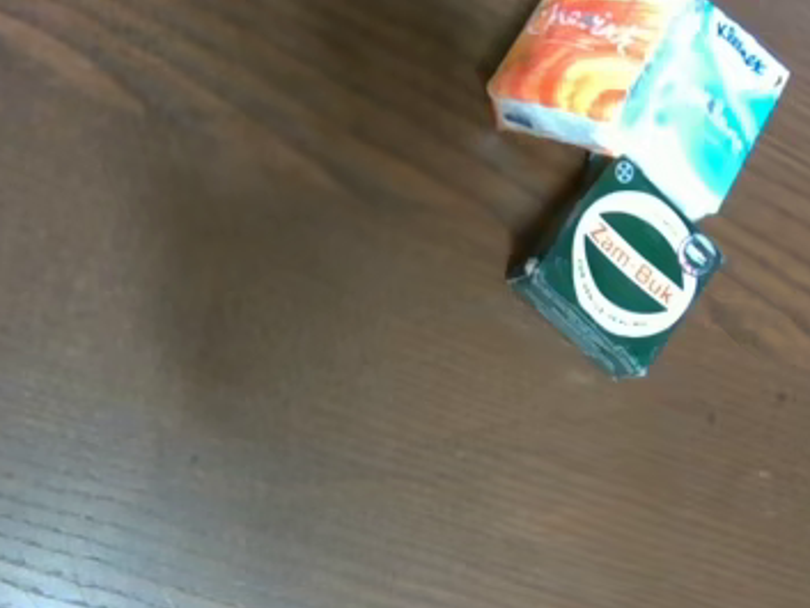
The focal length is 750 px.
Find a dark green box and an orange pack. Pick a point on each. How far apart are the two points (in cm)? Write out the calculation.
Dark green box: at (613, 283), depth ≈ 28.5 cm
Orange pack: at (588, 42), depth ≈ 26.2 cm
Gap across the image ≈ 8.3 cm
Depth gap = 28.5 - 26.2 = 2.3 cm
Distance = sqrt(gap across the image^2 + depth gap^2) = sqrt(8.3^2 + 2.3^2) = 8.6 cm
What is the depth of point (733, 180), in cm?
29.6
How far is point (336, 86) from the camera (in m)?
0.28
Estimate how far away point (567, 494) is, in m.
0.31
